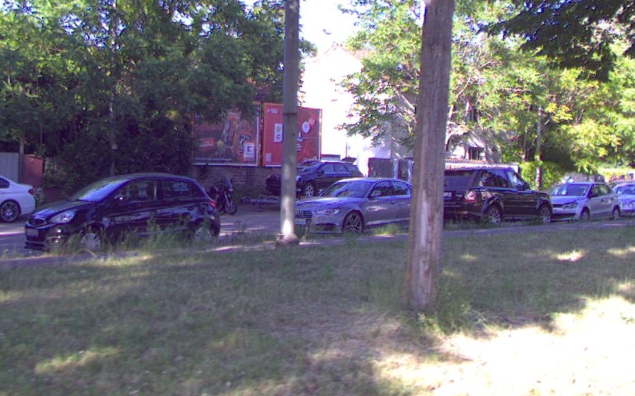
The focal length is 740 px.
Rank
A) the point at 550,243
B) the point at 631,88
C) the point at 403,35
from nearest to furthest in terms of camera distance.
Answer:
1. the point at 550,243
2. the point at 403,35
3. the point at 631,88

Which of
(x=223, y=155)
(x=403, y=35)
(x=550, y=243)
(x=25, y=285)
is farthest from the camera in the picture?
(x=403, y=35)

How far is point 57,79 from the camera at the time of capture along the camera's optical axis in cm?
2456

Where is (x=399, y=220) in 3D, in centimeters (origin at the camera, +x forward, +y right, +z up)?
(1813, 186, -51)

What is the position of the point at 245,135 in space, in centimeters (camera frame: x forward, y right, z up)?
(3151, -312, 257)

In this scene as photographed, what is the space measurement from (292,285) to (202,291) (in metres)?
1.06

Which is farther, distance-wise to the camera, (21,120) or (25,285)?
(21,120)

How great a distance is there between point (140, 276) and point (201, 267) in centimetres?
94

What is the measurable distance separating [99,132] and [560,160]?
34.5 metres

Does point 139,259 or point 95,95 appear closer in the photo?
point 139,259

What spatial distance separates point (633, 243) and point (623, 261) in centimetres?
275

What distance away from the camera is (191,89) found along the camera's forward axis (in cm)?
2266

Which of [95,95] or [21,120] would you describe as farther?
[95,95]

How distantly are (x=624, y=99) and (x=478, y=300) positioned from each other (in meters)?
51.2

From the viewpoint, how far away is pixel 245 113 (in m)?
25.3

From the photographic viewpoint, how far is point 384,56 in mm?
41561

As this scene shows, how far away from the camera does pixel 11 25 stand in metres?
23.8

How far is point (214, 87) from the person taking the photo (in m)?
22.3

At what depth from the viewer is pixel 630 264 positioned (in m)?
11.7

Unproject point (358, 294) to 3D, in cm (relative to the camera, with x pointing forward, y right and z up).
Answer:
(776, 39, -94)

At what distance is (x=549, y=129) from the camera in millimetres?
53538

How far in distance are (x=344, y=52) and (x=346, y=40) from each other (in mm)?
8116

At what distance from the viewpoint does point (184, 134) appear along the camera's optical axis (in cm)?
2869
